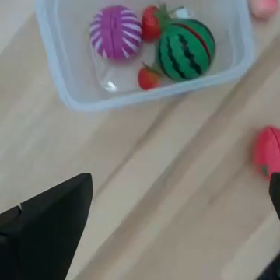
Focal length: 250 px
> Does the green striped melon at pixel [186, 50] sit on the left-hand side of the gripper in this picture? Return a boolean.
false
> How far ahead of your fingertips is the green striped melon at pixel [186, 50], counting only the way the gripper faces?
roughly 6.5 inches
